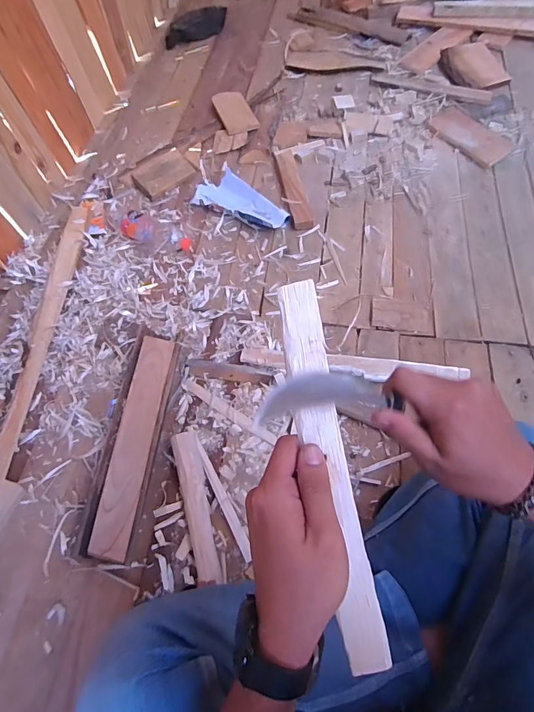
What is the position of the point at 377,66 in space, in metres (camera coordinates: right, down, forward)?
(0.364, -0.956, 1.334)

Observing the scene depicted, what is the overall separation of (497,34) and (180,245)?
1.320 m

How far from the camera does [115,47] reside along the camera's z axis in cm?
124.3

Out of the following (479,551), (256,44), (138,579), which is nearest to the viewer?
(479,551)

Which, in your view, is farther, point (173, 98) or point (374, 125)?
point (173, 98)

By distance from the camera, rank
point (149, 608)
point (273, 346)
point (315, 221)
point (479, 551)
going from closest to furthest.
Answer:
point (149, 608), point (479, 551), point (273, 346), point (315, 221)

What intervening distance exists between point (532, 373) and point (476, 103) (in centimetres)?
88.3

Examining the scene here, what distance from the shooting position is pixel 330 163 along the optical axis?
3.648 ft

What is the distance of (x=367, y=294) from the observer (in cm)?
89.5

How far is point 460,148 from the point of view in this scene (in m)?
1.121

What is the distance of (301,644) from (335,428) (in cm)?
13.2

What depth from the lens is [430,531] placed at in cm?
51.1

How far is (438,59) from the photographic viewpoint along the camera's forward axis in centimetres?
130.4

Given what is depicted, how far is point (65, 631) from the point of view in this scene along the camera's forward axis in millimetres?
614

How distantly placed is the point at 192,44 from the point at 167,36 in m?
0.092

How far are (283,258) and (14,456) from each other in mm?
683

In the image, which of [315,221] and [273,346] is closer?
[273,346]

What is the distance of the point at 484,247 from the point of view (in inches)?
37.99

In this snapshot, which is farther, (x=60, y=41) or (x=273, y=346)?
(x=60, y=41)

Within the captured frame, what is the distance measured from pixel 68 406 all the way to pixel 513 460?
736 mm

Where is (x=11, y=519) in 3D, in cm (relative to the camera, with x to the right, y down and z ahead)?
(-43.0, 27.5, 68.0)

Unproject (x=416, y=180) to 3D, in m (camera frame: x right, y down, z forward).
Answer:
(0.399, -0.467, 1.077)

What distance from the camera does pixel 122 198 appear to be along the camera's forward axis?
3.510 ft
